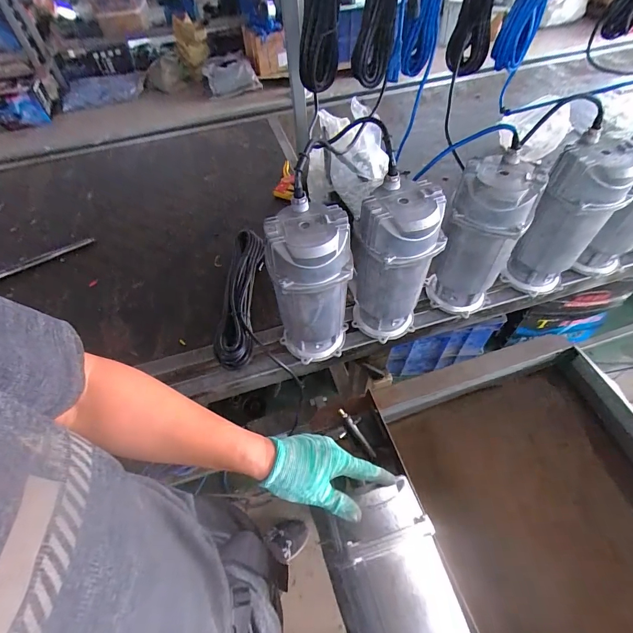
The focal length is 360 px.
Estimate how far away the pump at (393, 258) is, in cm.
63.9
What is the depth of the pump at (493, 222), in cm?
67.7
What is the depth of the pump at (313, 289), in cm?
61.7
